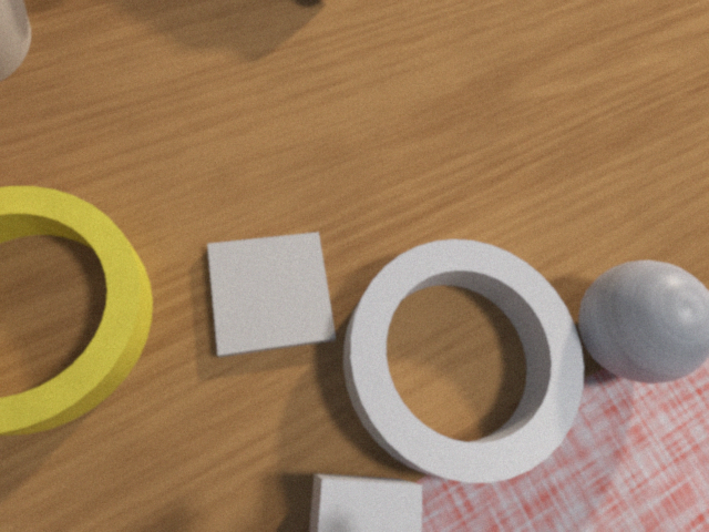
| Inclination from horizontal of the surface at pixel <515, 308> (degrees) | 90° |
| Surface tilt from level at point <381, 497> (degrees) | 0° |
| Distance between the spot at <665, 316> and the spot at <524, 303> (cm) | 5.7 centimeters |
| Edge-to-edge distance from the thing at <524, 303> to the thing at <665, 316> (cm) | 0.5 centimeters |
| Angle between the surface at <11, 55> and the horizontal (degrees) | 78° |
